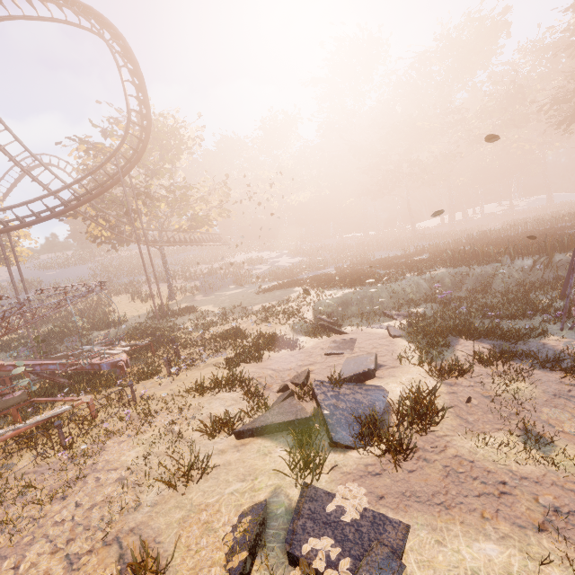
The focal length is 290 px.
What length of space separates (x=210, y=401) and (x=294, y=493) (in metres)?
4.00

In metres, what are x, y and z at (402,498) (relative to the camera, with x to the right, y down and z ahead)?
(1.71, 3.11, 4.25)

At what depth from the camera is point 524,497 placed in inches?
153

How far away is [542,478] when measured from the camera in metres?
4.13

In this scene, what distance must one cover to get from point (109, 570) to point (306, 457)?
3.17 m

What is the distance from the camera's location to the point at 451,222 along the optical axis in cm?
5869

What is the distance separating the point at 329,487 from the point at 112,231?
1208 inches

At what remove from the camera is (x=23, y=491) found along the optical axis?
555cm

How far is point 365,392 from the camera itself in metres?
7.20

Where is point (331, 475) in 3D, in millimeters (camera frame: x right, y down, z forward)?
(764, 3235, 4941)

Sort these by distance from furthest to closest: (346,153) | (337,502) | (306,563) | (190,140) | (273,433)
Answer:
(346,153), (190,140), (273,433), (337,502), (306,563)

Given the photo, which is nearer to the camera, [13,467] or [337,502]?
[337,502]

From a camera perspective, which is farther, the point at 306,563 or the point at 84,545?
the point at 84,545

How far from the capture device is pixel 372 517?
403cm

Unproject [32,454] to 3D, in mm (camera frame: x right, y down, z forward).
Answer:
(-6236, 4080, 7039)

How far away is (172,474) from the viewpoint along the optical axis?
206 inches

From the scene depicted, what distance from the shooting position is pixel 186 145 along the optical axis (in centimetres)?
3288

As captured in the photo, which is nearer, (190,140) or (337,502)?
(337,502)

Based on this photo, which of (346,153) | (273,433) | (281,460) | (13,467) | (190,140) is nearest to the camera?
(281,460)

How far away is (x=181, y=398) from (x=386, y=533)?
6.26 meters

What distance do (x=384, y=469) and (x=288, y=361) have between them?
20.0 ft

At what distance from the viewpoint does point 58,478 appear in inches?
230

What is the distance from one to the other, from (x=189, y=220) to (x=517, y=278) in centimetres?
2887
